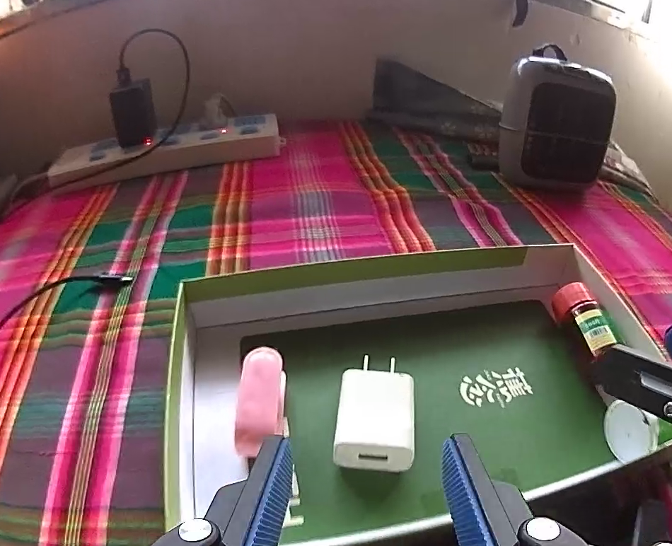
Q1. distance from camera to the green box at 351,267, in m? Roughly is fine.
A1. roughly 0.24 meters

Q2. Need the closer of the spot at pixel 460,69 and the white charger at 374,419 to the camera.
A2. the white charger at 374,419

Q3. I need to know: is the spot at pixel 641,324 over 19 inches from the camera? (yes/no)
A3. no

